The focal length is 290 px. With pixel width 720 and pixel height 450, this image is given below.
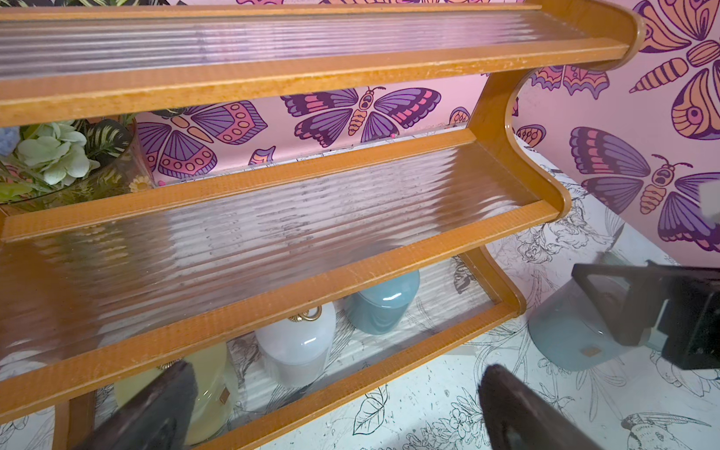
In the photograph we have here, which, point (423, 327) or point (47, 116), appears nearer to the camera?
point (47, 116)

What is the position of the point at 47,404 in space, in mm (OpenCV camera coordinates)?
(-171, 93, 152)

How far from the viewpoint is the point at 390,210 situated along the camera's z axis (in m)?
0.290

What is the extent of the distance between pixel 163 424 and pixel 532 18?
1.160 feet

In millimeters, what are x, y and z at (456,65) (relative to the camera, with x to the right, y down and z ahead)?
(57, -89, 175)

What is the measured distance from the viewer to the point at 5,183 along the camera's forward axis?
0.757 feet

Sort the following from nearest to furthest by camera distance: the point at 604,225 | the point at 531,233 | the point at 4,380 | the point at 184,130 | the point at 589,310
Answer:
the point at 4,380
the point at 589,310
the point at 184,130
the point at 531,233
the point at 604,225

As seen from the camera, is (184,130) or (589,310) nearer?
(589,310)

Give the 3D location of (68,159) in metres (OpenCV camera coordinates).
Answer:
(-0.261, -0.055, 0.241)

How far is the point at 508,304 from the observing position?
404 millimetres

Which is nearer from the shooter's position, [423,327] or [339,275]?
[339,275]

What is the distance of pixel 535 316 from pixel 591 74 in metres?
0.510

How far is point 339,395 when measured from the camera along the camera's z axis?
0.984ft

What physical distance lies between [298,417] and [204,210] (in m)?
0.201

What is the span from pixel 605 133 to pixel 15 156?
2.891ft

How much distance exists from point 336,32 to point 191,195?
17.7 centimetres

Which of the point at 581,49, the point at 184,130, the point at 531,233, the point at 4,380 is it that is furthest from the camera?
the point at 531,233

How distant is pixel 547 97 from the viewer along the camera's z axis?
2.288 ft

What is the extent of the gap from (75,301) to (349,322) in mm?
266

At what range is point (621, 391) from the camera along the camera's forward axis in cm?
38.2

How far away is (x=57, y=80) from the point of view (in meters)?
0.102

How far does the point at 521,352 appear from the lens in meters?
0.391

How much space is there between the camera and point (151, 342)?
17.6 centimetres
